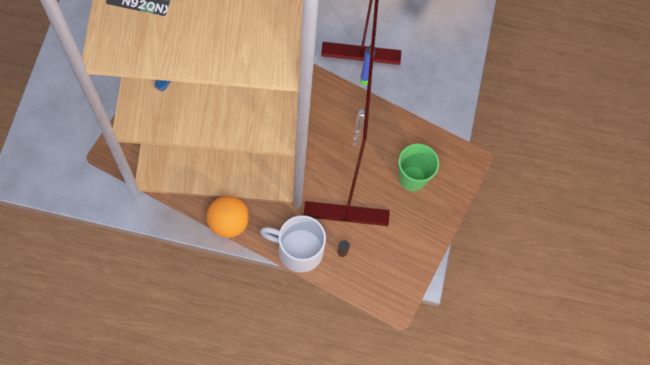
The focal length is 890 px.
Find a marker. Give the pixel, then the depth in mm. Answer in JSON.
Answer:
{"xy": [365, 66], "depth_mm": 1487}

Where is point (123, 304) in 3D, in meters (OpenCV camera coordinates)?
(-0.548, 0.333, 2.431)

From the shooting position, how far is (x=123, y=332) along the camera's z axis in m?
2.406

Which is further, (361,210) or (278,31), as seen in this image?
(361,210)

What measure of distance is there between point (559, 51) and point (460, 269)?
2.557 feet

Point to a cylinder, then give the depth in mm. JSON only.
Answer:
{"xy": [343, 248], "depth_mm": 1614}

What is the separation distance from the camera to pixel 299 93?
122.1 cm

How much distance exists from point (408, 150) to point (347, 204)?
0.508 ft

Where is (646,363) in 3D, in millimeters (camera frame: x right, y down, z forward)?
(880, 496, 2449)

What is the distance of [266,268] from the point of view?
248.6 centimetres

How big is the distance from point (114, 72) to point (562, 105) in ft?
5.909

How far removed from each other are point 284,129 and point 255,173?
0.817ft

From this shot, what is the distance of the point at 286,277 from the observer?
2479mm

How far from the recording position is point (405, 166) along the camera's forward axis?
5.599 feet

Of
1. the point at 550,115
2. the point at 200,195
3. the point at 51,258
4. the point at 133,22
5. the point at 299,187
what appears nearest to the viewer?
the point at 133,22

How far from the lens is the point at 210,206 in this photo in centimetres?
161.4

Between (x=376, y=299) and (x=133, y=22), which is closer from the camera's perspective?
(x=133, y=22)

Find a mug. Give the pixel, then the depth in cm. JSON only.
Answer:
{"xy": [299, 242], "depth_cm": 165.3}

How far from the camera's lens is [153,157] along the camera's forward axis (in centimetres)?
168.9

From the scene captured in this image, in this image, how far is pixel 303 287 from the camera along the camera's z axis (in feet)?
8.113
